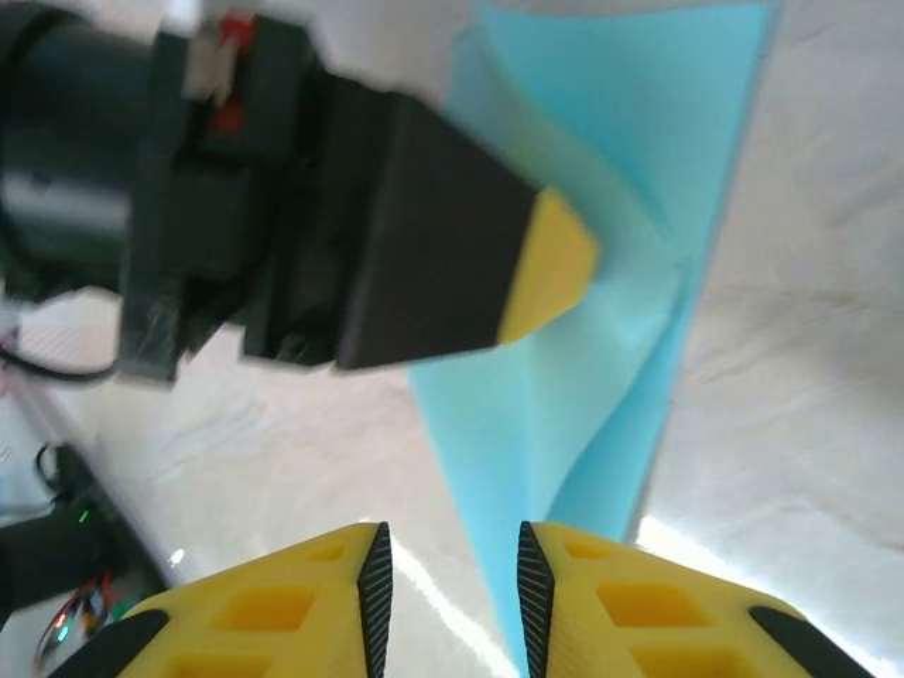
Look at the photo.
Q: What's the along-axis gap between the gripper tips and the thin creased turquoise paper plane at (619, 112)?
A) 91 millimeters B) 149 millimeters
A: A) 91 millimeters
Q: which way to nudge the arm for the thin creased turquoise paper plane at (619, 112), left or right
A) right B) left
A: A) right
